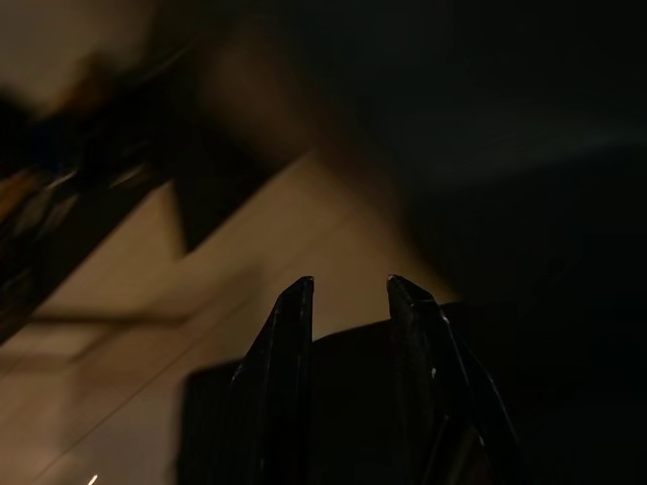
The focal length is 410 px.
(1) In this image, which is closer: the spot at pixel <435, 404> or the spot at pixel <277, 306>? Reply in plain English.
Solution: Should be the spot at pixel <435, 404>.
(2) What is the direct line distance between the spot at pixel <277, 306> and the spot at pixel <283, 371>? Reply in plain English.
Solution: 22 mm or so.
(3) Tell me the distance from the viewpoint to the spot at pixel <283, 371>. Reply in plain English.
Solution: Roughly 73 mm from the viewpoint.
